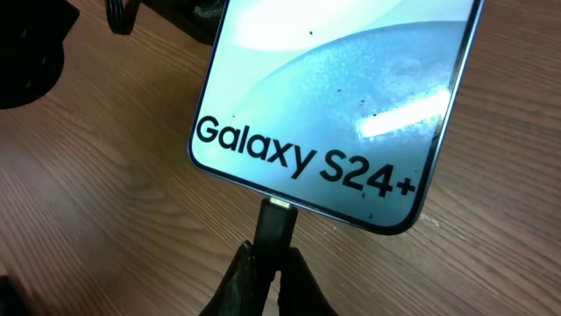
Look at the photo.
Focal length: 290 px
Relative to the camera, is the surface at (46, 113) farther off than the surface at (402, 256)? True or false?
true
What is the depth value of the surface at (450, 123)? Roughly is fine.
about 264 millimeters
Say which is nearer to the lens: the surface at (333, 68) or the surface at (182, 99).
the surface at (333, 68)
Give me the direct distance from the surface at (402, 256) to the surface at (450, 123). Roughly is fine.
about 131 millimeters
